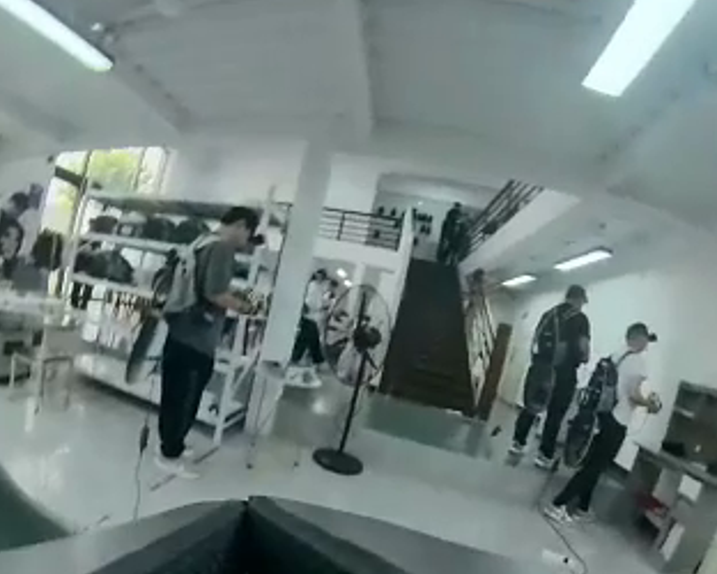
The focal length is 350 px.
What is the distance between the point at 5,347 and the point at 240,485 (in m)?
2.225

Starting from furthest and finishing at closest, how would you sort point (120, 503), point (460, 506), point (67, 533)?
point (460, 506)
point (120, 503)
point (67, 533)

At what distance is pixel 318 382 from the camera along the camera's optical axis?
231.1cm

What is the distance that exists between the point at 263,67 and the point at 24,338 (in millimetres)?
2974

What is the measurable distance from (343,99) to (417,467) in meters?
3.037

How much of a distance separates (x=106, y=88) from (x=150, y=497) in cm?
347.5

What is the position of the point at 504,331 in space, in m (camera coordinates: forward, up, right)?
(4.475, -0.533, 1.864)

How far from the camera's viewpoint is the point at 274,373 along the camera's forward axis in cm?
230.1

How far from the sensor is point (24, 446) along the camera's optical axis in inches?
50.17

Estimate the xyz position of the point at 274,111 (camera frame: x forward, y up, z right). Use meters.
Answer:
(2.967, 1.615, -0.685)

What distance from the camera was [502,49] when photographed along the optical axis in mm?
1925

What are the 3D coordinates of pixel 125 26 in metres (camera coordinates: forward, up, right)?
(1.792, 1.918, -1.465)

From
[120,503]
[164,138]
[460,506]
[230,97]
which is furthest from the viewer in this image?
[164,138]

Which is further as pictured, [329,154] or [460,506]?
[329,154]

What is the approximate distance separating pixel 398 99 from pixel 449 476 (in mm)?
2992

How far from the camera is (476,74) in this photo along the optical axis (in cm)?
219.9

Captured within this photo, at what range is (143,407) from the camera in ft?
7.924

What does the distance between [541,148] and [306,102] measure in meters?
1.962

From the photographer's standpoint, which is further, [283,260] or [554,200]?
[554,200]

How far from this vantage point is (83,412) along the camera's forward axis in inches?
77.11

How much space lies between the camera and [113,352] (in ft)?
10.215

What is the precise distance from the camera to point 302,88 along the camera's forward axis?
2.613 meters
